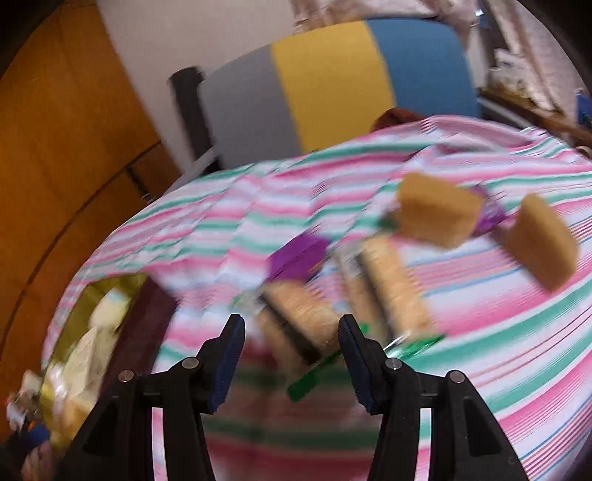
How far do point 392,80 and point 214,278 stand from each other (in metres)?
0.824

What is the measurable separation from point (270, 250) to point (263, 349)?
0.109 m

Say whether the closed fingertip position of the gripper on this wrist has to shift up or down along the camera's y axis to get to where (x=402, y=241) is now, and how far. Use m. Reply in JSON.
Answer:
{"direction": "up", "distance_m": 0.051}

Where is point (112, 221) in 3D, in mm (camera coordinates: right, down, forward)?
(-842, -177, 822)

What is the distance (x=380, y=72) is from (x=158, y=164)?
122.9 cm

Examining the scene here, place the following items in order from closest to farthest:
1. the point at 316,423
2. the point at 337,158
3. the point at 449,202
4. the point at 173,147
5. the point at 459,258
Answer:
1. the point at 316,423
2. the point at 449,202
3. the point at 459,258
4. the point at 337,158
5. the point at 173,147

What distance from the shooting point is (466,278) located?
0.141 meters

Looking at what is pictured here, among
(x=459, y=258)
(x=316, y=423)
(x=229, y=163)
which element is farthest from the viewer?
(x=229, y=163)

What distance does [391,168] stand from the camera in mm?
265

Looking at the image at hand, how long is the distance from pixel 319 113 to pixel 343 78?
6.49 inches

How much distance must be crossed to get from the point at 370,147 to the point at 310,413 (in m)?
0.318

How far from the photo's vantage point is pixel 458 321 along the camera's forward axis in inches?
4.85

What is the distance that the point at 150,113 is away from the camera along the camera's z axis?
3.212 feet

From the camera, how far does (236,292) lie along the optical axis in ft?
0.668

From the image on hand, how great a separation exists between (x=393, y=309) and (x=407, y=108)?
2.617ft

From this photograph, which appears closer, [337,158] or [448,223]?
[448,223]

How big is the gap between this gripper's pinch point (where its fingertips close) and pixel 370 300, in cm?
5.1

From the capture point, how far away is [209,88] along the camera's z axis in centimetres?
72.1

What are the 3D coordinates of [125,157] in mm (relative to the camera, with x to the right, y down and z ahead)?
(-865, -530, 877)

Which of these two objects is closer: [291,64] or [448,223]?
[448,223]

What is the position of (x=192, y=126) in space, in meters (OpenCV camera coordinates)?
(-0.477, -0.642, 0.898)

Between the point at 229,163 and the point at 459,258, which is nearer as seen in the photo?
the point at 459,258

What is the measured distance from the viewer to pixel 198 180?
0.440m

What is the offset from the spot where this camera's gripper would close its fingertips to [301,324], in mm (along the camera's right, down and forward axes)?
(6, 7, 15)

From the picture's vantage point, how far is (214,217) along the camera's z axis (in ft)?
1.002

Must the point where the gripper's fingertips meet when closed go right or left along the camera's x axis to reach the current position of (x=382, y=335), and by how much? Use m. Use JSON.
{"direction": "right", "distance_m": 0.053}

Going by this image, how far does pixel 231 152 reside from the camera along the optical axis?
0.869 metres
